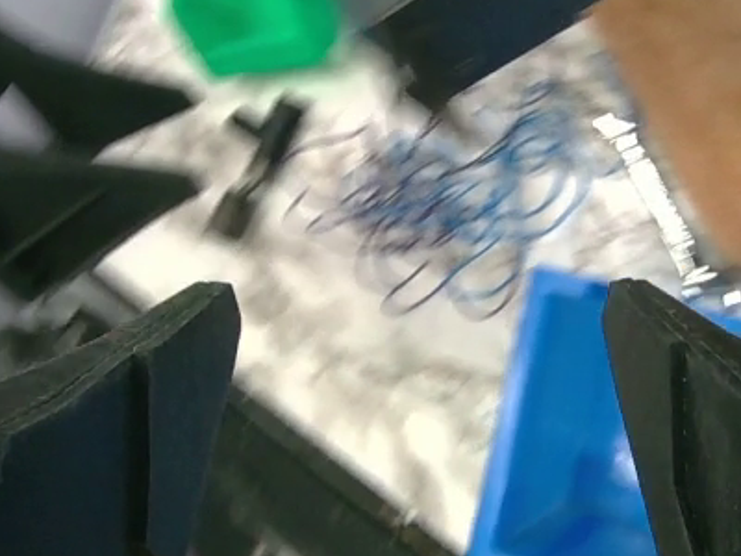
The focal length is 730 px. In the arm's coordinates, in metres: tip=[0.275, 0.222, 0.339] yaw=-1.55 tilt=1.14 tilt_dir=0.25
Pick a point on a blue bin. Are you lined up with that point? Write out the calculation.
Blue bin: pixel (562, 529)
Spot straight below the gripper: (678, 329)
Offset right in the image ≈ -0.062 m
Offset up in the image ≈ -0.107 m
Image right, in the arm's axes = (cos(yaw), sin(yaw)) = (cos(-1.55), sin(-1.55)) = (0.021, -1.000)
Image up, in the arm's axes = (-sin(yaw), cos(yaw)) = (1.000, 0.021)
Move = offset right × image right + offset up × image up = -0.062 × (0.021, -1.000) + (-0.107) × (1.000, 0.021) = (-0.108, 0.060) m
Goal = tip + move = (0.275, 0.222) + (-0.108, 0.060) = (0.167, 0.282) m
Distance to move = √((-0.108)² + 0.060²) = 0.124 m
Lined up (within 0.02 m)? 0.124 ≥ 0.02, so no
